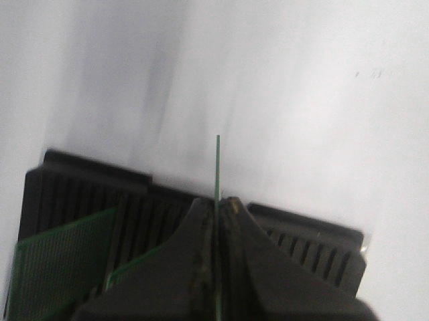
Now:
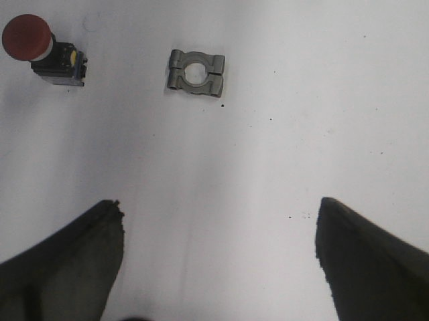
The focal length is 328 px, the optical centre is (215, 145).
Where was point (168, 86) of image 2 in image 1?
out of view
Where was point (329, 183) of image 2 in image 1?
[413, 40]
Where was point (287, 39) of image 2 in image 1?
out of view
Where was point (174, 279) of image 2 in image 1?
[217, 133]
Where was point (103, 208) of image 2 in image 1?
on the gripper
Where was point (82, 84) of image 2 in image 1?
out of view
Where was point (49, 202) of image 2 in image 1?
[82, 36]
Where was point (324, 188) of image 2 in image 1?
[406, 46]
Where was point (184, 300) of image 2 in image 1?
[227, 155]
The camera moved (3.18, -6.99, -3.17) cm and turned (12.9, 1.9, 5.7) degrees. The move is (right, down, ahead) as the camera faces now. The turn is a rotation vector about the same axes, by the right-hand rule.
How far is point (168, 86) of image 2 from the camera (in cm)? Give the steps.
Same point in image 1: out of view, so can't triangulate
Depth by eye ≈ 31.6 cm
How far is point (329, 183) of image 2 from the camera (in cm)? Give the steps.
Same point in image 1: (413, 40)
Lens distortion: small
With the camera's turn undone = (413, 40) rotated by (-12.9, -1.9, -5.7) degrees = (382, 101)
Parallax in y = 101 - 183 = -82 px
Pixels from centre = 101 - 145 = -44 px
Depth = (focal length * move down - pixels from centre * move ahead) / parallax = (328 * (-6.99) - (-44) * (-3.17)) / (-82) = (-2292.72 - 139.48) / (-82) = -2432.2 / (-82) = 29.7 cm
